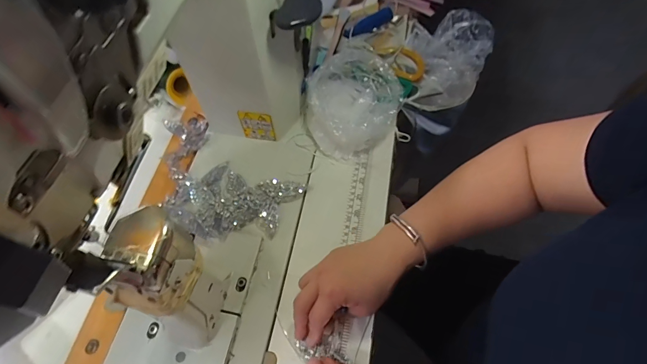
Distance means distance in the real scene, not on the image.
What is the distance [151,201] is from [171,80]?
8.67 inches

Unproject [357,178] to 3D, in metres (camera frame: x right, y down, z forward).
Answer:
(0.048, -0.004, 0.496)

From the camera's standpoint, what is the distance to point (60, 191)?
0.566 feet

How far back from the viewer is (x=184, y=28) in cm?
39.7

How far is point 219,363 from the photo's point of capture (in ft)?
1.255

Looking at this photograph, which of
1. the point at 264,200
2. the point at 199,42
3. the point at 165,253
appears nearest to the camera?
the point at 165,253

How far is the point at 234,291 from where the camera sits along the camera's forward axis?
420 millimetres

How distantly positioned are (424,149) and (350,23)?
274mm

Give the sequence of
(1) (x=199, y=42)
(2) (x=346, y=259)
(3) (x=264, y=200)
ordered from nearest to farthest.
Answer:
(2) (x=346, y=259), (1) (x=199, y=42), (3) (x=264, y=200)

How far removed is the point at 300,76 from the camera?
531mm

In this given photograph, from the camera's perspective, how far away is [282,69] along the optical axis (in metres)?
0.470

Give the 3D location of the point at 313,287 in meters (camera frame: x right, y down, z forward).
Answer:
(-0.010, 0.108, 0.361)

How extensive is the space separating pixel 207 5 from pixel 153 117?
33.7 cm

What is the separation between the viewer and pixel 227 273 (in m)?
0.431

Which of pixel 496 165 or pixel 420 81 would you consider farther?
pixel 420 81

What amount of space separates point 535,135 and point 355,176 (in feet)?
0.719

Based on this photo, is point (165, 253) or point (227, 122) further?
point (227, 122)

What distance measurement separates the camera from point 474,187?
14.88 inches

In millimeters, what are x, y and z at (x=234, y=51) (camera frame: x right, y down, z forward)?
(-104, -152, 415)

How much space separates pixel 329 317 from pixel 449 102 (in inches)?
15.80

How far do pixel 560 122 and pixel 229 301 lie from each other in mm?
410

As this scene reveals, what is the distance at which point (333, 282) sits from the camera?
13.79 inches

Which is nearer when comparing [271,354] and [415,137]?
[271,354]
